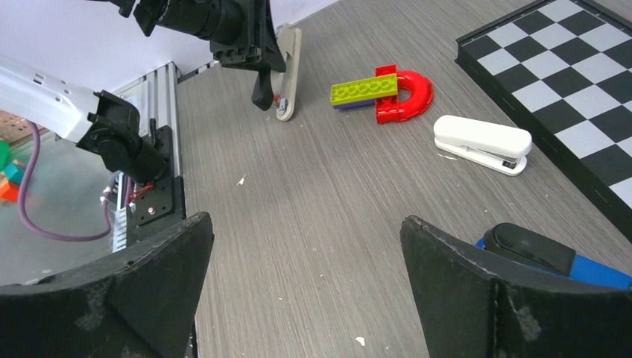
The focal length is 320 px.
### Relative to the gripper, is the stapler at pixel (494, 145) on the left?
nope

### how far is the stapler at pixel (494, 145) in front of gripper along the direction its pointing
about 6.6 in

